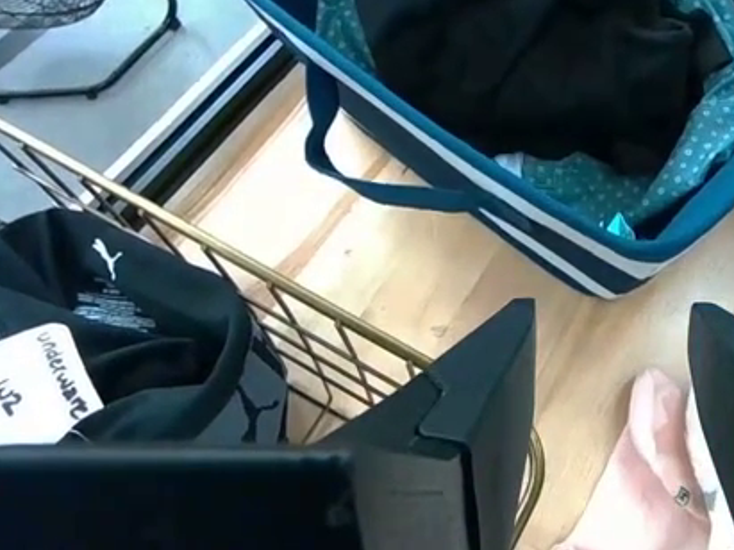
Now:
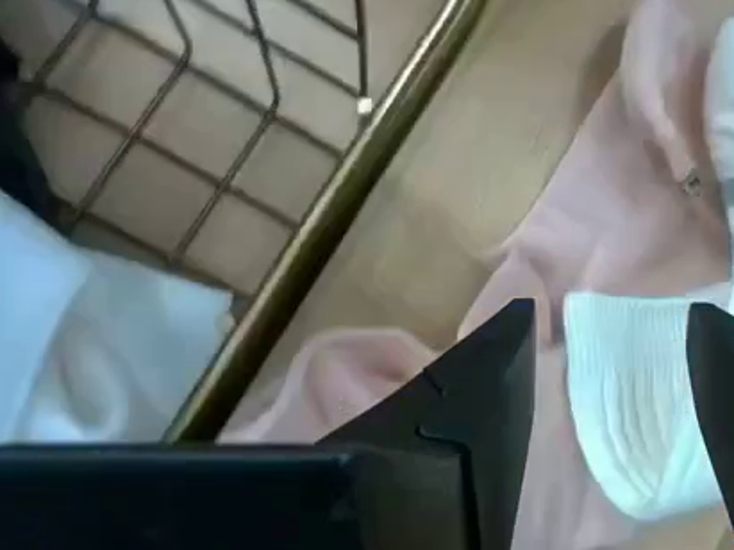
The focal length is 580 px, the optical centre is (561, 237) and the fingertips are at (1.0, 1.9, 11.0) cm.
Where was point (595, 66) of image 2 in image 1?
[618, 411]
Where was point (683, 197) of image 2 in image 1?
[679, 506]
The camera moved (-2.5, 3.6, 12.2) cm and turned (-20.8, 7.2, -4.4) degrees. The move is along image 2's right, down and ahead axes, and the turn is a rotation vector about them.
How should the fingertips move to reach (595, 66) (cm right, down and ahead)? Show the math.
In image 1: (618, 411)
Lens distortion: small
With the camera's turn undone = (618, 411) rotated by (20.8, -7.2, 4.4) degrees = (538, 196)
Shift in y = 196 - 66 = 130 px
Pixels from centre = 196 - 237 = -41 px
Depth = (focal length × move down - pixels from centre × move ahead) / shift = (580 × 3.6 - (-41) × 12.2) / 130 = (2088 - (-500.2)) / 130 = 2588.2 / 130 = 19.9 cm
Right of the camera = (x - centre x) × depth / focal length = (595 - 561) × 19.9 / 580 = 1.2 cm
Down from the camera = (y - centre y) × depth / focal length = (66 - 237) × 19.9 / 580 = -5.9 cm
From the fingertips = (right, down, depth) - fingertips = (1.2, -5.9, 19.9) - (1.0, 1.9, 11.0) = (0.2, -7.8, 8.9) cm
Between the fingers? no
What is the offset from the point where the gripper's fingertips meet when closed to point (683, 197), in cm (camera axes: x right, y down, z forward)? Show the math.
In image 1: (679, 506)
Lens distortion: small
With the camera's turn undone = (679, 506) rotated by (20.8, -7.2, 4.4) degrees = (586, 281)
Shift in x = 586 - 683 = -97 px
Pixels from centre = 586 - 561 = 25 px
Depth = (focal length × move right - pixels from centre × move ahead) / shift = (580 × (-2.5) - 25 × 12.2) / (-97) = (-1450 - 305) / (-97) = -1755 / (-97) = 18.1 cm
Right of the camera = (x - centre x) × depth / focal length = (683 - 561) × 18.1 / 580 = 3.8 cm
Down from the camera = (y - centre y) × depth / focal length = (197 - 237) × 18.1 / 580 = -1.2 cm
From the fingertips = (right, down, depth) - fingertips = (3.8, -1.2, 18.1) - (1.0, 1.9, 11.0) = (2.8, -3.1, 7.1) cm
Between the fingers? no
